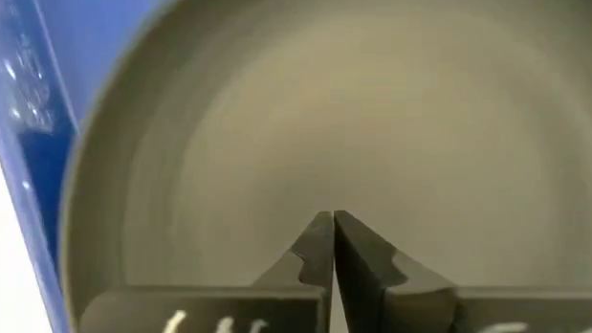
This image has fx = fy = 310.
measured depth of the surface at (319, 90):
15 centimeters
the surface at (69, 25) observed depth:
15 centimeters
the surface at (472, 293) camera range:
3 centimeters
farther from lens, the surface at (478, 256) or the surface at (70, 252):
the surface at (478, 256)
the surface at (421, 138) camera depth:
15 centimeters
